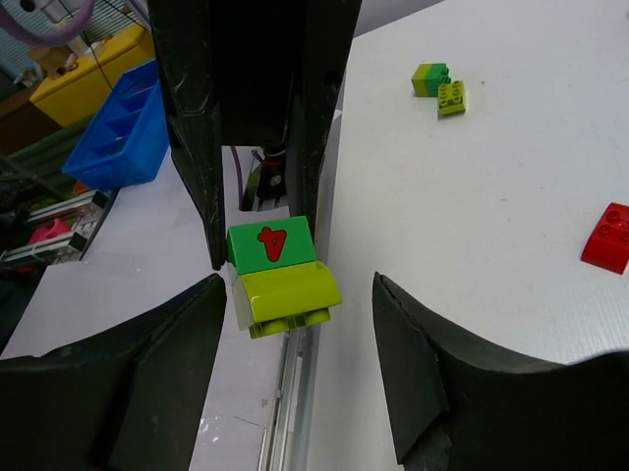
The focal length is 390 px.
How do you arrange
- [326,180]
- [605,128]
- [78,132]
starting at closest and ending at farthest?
[605,128], [326,180], [78,132]

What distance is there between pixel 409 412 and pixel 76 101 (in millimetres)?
4158

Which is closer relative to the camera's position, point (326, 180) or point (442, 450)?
point (442, 450)

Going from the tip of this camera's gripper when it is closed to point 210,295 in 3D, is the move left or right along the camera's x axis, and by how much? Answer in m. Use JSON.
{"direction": "left", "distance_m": 0.028}

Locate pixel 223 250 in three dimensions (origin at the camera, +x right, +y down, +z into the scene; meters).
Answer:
(-0.040, 0.004, 0.171)

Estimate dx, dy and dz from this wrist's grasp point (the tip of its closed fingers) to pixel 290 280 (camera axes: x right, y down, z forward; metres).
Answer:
(-0.004, 0.000, 0.012)

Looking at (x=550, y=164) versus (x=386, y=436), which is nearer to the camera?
(x=386, y=436)

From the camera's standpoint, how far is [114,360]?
0.229 feet

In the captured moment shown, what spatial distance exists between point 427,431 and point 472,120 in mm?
483

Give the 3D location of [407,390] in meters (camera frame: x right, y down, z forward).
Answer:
(0.023, 0.036, 0.094)

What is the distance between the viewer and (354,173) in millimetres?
531

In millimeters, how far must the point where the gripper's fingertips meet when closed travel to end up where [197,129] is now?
75

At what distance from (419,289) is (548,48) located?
36.9 cm

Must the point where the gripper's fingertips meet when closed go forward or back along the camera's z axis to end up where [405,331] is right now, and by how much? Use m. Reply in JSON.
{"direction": "back", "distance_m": 0.054}

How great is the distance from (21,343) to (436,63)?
0.851m

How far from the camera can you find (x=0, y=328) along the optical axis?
82.5 cm

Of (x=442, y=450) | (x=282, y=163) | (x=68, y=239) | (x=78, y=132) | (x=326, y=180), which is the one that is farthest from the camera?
(x=78, y=132)

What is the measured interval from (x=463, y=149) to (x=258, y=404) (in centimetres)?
37.6

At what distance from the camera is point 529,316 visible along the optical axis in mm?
332

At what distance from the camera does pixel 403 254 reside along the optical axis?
16.74 inches

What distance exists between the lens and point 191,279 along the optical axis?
0.563 metres

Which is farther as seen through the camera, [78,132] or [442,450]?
[78,132]

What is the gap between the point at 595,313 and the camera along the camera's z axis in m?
0.311

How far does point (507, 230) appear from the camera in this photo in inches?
15.13

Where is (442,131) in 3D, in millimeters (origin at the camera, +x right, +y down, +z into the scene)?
(165, -142, 496)

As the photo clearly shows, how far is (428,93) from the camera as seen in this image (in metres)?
0.542

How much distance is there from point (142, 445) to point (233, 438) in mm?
357
